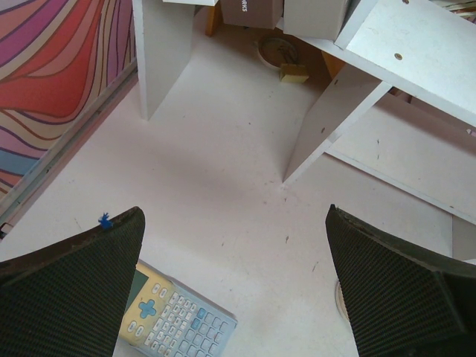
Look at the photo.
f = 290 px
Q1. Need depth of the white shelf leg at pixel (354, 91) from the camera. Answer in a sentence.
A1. It's 32.5 centimeters away.

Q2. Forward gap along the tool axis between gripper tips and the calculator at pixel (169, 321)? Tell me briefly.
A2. 0.6 centimeters forward.

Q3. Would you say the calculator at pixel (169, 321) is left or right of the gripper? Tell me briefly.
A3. Hmm, left.

